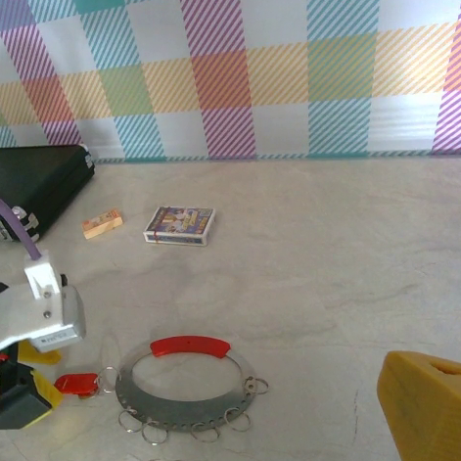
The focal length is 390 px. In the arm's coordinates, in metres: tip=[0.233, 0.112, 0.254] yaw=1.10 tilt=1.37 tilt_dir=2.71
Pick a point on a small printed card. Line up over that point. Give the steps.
Small printed card: pixel (174, 225)
Where the gripper would land: below the image
Offset right in the image ≈ -0.058 m
Offset up in the image ≈ 0.363 m
Image right, in the arm's axes = (cos(yaw), sin(yaw)) = (cos(1.10), sin(1.10)) = (0.454, 0.891)
Image up, in the arm's axes = (-sin(yaw), cos(yaw)) = (-0.891, 0.454)
Move = offset right * image right + offset up * image up = -0.058 * (0.454, 0.891) + 0.363 * (-0.891, 0.454) = (-0.350, 0.113) m
Goal = tip + move = (0.233, 0.112) + (-0.350, 0.113) = (-0.117, 0.225) m
Length of the move = sqrt((-0.350)^2 + 0.113^2) = 0.368 m
Lined up already (within 0.02 m)? 0.368 >= 0.02, so no
